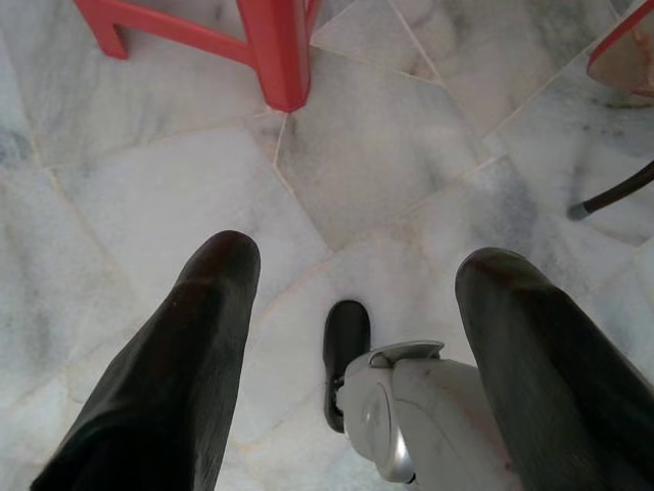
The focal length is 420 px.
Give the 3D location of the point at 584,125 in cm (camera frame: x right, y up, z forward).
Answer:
(43.2, 19.8, 70.2)

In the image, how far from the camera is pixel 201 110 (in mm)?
665

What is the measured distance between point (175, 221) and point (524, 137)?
1.923 ft

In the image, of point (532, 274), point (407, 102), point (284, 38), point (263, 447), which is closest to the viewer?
point (532, 274)

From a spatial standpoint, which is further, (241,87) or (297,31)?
(241,87)

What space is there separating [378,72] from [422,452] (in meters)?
0.613

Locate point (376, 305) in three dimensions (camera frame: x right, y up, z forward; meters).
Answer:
(0.075, -0.098, 0.654)

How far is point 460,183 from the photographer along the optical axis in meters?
0.680

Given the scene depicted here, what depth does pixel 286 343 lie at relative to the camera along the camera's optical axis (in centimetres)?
64.1

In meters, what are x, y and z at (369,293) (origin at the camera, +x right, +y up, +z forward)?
(0.064, -0.079, 0.654)

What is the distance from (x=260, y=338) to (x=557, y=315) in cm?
60.3

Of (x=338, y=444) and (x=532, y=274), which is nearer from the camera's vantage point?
(x=532, y=274)

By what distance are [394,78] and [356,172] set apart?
0.568ft

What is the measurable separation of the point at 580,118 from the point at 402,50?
32.5 cm

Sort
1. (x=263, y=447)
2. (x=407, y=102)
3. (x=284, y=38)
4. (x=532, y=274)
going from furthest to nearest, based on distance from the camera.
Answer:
(x=407, y=102)
(x=263, y=447)
(x=284, y=38)
(x=532, y=274)

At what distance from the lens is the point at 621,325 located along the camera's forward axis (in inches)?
26.72

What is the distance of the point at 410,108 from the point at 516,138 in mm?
185

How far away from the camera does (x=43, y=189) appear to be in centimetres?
64.6

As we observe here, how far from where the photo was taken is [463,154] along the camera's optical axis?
0.684m

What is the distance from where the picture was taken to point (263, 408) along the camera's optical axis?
631mm

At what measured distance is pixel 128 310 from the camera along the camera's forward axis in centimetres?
63.8

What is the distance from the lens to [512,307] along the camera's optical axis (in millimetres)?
77
